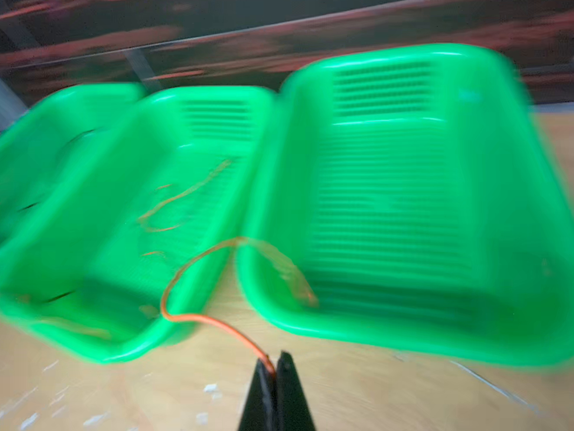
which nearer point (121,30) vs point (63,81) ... point (121,30)
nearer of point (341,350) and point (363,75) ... point (341,350)
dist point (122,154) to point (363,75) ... 39 cm
